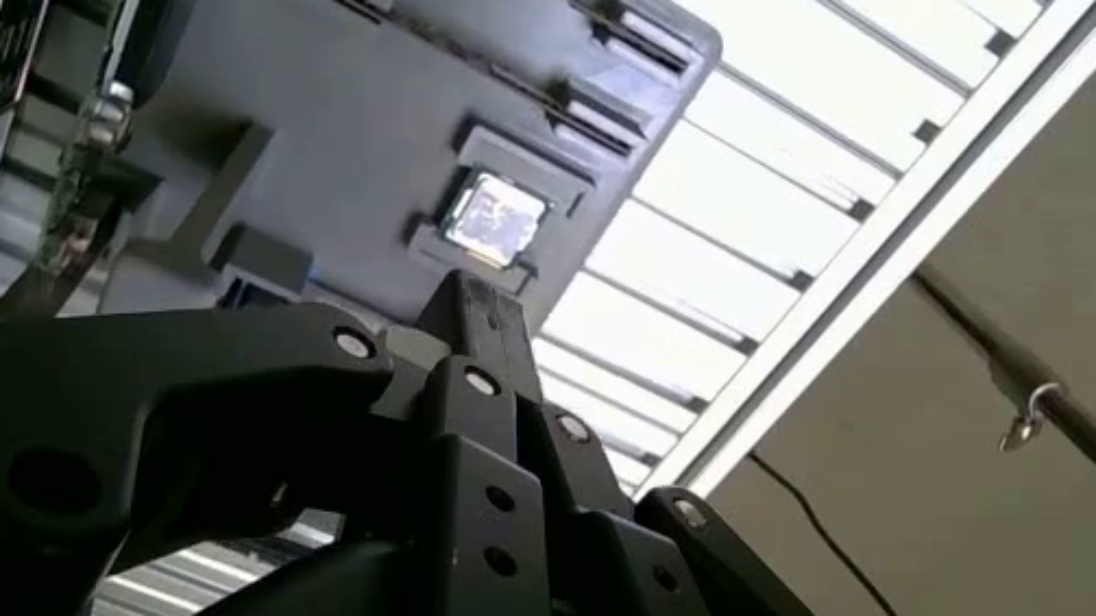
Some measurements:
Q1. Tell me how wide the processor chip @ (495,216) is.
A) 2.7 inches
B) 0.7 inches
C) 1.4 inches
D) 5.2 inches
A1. C

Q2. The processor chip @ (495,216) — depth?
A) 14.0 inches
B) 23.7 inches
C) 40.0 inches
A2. A

